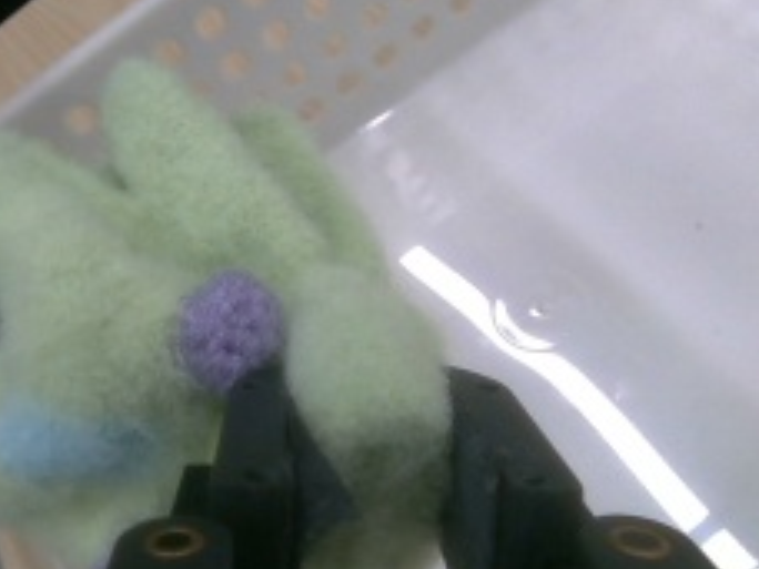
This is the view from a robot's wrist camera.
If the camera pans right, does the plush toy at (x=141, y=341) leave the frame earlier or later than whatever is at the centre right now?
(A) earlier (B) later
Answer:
A
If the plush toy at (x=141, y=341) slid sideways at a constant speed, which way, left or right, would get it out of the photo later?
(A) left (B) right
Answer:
B
